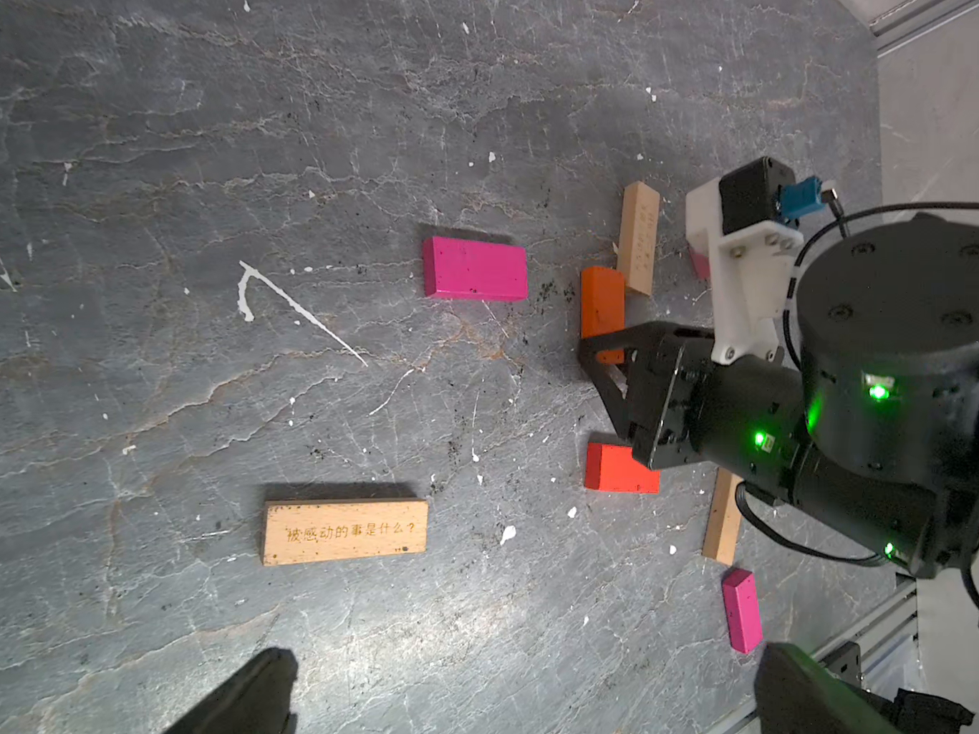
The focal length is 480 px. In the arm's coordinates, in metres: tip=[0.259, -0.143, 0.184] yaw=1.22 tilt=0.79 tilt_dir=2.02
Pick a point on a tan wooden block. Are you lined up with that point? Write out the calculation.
Tan wooden block: pixel (326, 528)
Spot straight below the gripper: (333, 544)
Error right in the image ≈ -0.003 m
Error up in the image ≈ 0.006 m
Image right, in the arm's axes = (cos(yaw), sin(yaw)) = (cos(1.22), sin(1.22)) = (0.344, 0.939)
Image up, in the arm's axes = (-sin(yaw), cos(yaw)) = (-0.939, 0.344)
Move = error right × image right + error up × image up = -0.003 × (0.344, 0.939) + 0.006 × (-0.939, 0.344) = (-0.007, -0.001) m
Goal = tip + move = (0.259, -0.143) + (-0.007, -0.001) = (0.252, -0.144) m
Length of the move = √((-0.007)² + (-0.001)²) = 0.007 m
Lined up (within 0.02 m)? 0.007 < 0.02, so yes
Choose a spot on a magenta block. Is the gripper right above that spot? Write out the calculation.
Magenta block: pixel (470, 269)
Spot straight below the gripper: (333, 544)
Error right in the image ≈ 0.067 m
Error up in the image ≈ 0.133 m
Image right, in the arm's axes = (cos(yaw), sin(yaw)) = (cos(1.22), sin(1.22)) = (0.344, 0.939)
Image up, in the arm's axes = (-sin(yaw), cos(yaw)) = (-0.939, 0.344)
Move = error right × image right + error up × image up = 0.067 × (0.344, 0.939) + 0.133 × (-0.939, 0.344) = (-0.102, 0.109) m
Goal = tip + move = (0.259, -0.143) + (-0.102, 0.109) = (0.157, -0.034) m
Length of the move = √((-0.102)² + 0.109²) = 0.149 m
Lined up (within 0.02 m)? 0.149 ≥ 0.02, so no
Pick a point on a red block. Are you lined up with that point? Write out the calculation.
Red block: pixel (613, 469)
Spot straight below the gripper: (333, 544)
Error right in the image ≈ 0.180 m
Error up in the image ≈ 0.025 m
Image right, in the arm's axes = (cos(yaw), sin(yaw)) = (cos(1.22), sin(1.22)) = (0.344, 0.939)
Image up, in the arm's axes = (-sin(yaw), cos(yaw)) = (-0.939, 0.344)
Move = error right × image right + error up × image up = 0.180 × (0.344, 0.939) + 0.025 × (-0.939, 0.344) = (0.038, 0.178) m
Goal = tip + move = (0.259, -0.143) + (0.038, 0.178) = (0.297, 0.035) m
Length of the move = √(0.038² + 0.178²) = 0.182 m
Lined up (within 0.02 m)? 0.182 ≥ 0.02, so no
